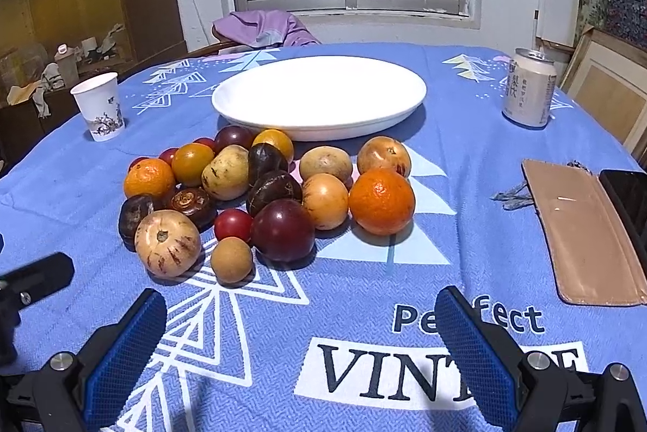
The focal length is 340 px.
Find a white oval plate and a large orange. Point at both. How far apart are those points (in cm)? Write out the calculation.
White oval plate: at (316, 98), depth ~ 42.3 cm
Large orange: at (380, 196), depth ~ 20.9 cm
Gap across the image ~ 13.0 cm
Depth gap = 42.3 - 20.9 = 21.4 cm
Total distance = sqrt(gap across the image**2 + depth gap**2) = sqrt(13.0**2 + 21.4**2) = 25.0 cm
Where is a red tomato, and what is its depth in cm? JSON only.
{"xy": [234, 224], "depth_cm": 22.1}
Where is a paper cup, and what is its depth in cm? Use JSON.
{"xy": [96, 96], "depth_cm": 37.2}
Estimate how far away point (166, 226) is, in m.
0.208
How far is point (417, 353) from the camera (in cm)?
15.2
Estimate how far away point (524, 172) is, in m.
0.264
